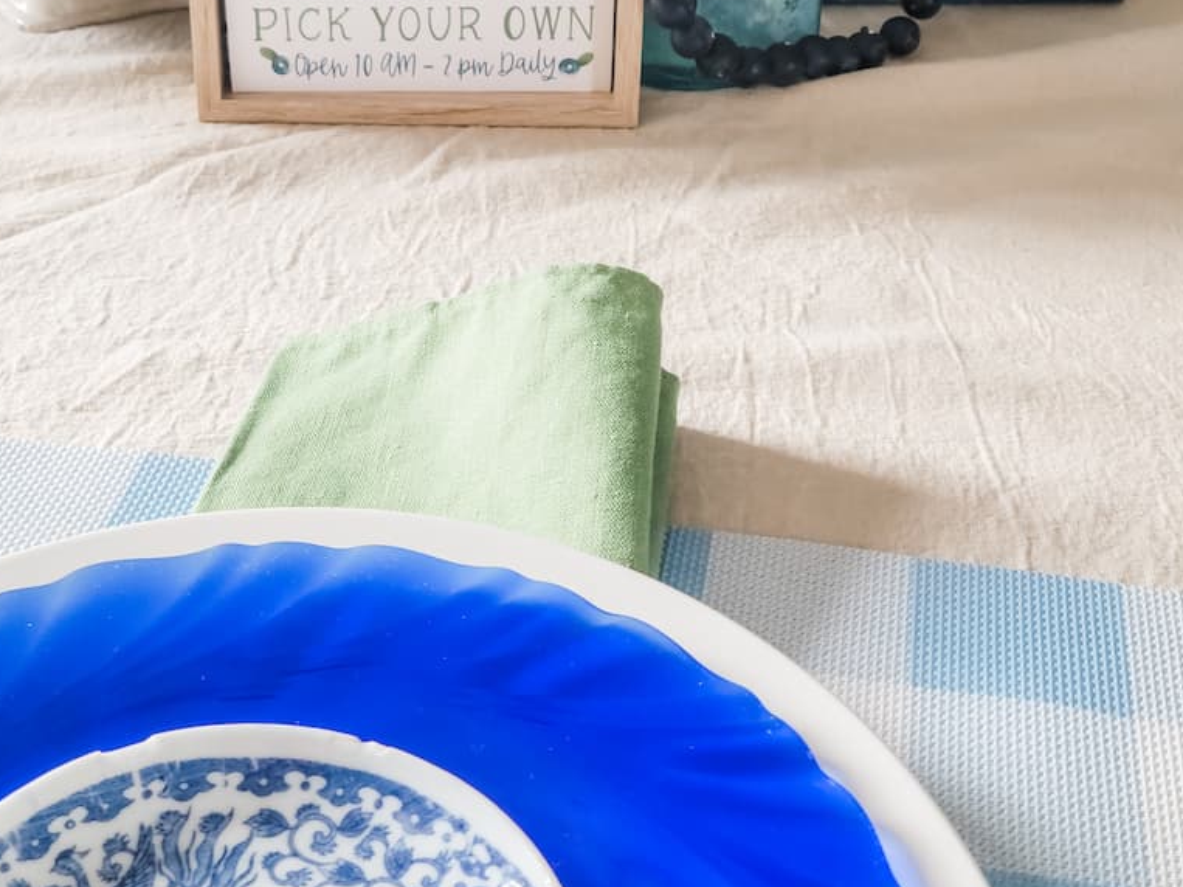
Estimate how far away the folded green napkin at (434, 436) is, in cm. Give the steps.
Edges: (214, 469), (666, 532)
True size ≈ 14.7 cm
Size in pixels = √((666 − 214)² + (532 − 469)²) = 456 px
Focal length ≈ 2040 px
Depth = focal length × true size / size in pixels = 2040 × 14.7 / 456 = 65.8 cm
